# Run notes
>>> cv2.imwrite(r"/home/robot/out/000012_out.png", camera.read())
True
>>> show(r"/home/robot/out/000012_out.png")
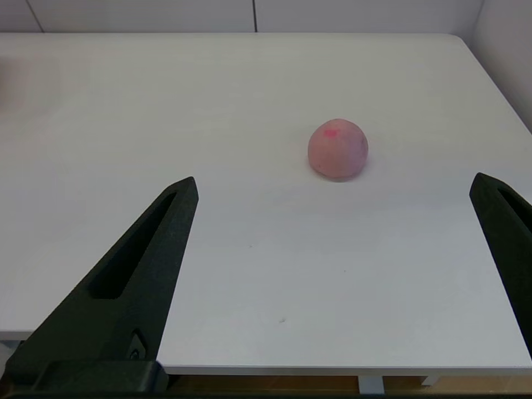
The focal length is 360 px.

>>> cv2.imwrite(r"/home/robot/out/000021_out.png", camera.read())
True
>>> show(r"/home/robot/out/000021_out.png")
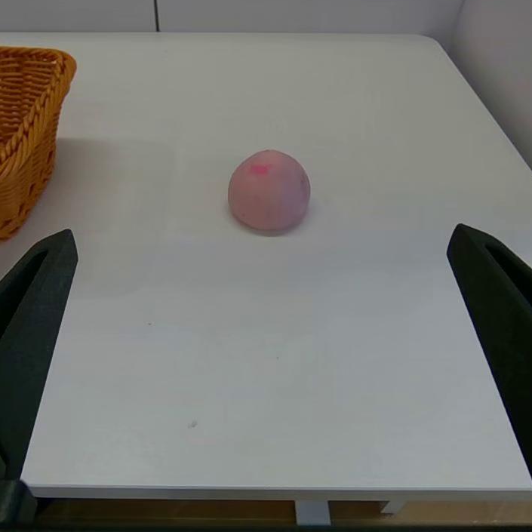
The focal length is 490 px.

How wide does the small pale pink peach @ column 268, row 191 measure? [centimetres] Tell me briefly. Around 6.2 centimeters, I'd say.
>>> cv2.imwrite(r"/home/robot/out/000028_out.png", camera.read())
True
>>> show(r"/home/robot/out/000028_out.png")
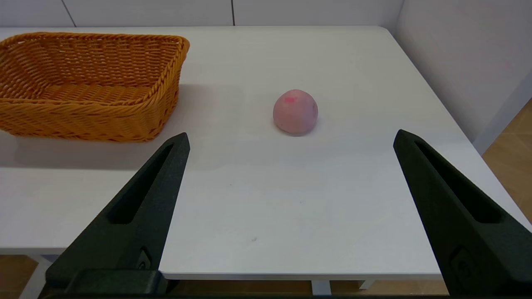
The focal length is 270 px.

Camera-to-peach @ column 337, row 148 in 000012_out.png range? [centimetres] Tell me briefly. That's 35.7 centimeters.
